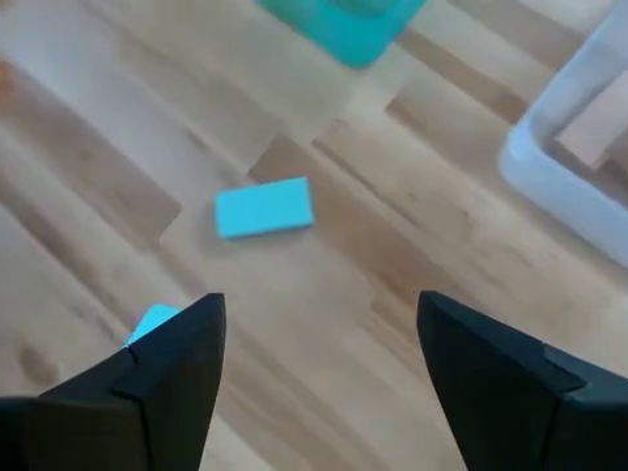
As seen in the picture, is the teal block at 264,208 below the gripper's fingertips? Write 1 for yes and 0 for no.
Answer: 0.
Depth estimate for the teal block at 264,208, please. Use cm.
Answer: ~27.5 centimeters.
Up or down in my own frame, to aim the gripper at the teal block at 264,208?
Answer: Down.
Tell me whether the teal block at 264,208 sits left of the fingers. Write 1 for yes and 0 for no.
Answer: 1
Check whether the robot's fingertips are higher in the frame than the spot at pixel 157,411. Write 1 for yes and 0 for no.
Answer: 1.
